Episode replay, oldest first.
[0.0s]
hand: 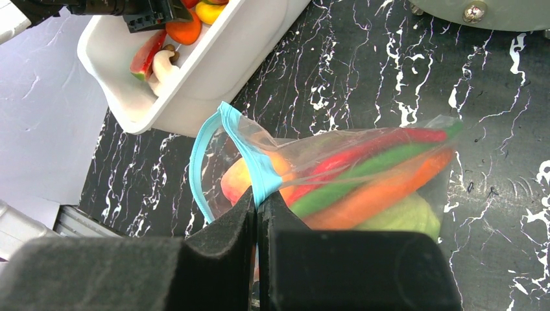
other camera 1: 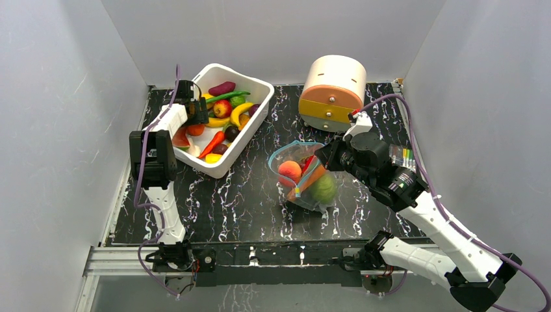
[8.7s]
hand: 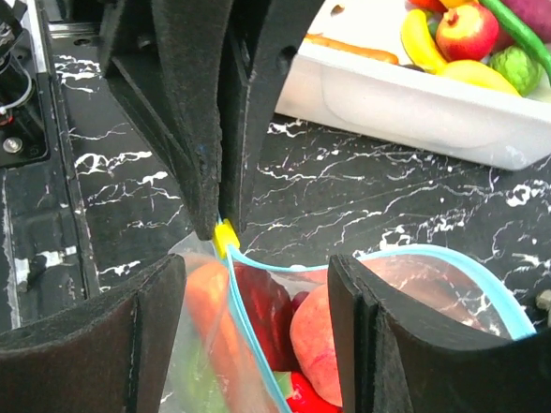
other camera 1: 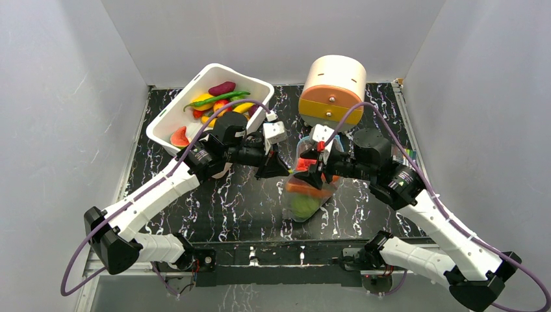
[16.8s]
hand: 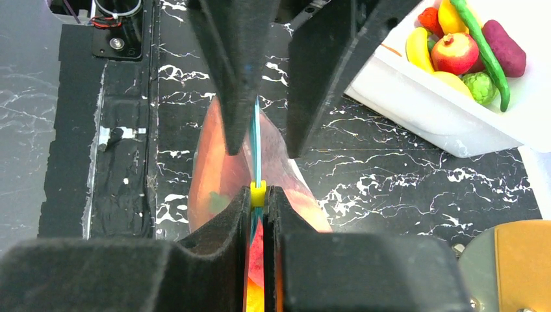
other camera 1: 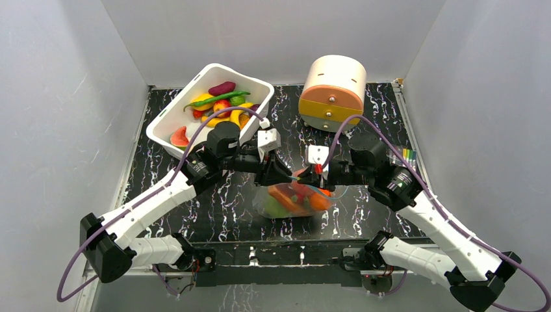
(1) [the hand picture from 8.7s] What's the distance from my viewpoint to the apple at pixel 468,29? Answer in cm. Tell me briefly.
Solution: Maybe 50.4 cm.
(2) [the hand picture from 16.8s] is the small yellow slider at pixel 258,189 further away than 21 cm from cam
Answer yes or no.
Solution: No
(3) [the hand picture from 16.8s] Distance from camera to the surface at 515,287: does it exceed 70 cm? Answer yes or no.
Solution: No
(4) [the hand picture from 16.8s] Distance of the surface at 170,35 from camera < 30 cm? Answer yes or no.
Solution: No
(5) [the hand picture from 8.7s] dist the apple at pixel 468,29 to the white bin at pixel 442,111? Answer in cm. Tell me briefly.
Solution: It's about 15.5 cm.
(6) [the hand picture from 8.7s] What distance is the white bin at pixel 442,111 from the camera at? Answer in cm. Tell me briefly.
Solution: Roughly 42.8 cm.
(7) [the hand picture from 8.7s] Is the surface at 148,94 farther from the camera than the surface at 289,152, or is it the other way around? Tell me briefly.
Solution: The surface at 289,152, by depth.
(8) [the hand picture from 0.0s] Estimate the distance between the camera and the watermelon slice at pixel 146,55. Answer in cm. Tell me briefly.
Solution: It's roughly 55.8 cm from the lens.
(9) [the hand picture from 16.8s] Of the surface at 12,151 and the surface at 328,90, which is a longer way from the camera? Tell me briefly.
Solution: The surface at 12,151 is the more distant one.
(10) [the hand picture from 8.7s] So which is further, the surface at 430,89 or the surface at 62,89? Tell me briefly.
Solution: I'd go with the surface at 62,89.
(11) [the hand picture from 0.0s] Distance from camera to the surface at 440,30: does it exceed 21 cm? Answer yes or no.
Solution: Yes
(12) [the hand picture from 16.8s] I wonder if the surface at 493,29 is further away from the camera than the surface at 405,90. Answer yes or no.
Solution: Yes
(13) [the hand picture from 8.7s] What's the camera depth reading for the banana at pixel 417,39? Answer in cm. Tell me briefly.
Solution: The depth is 56.4 cm.
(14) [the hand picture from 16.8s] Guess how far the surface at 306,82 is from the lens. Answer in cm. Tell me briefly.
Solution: It's 15.0 cm away.
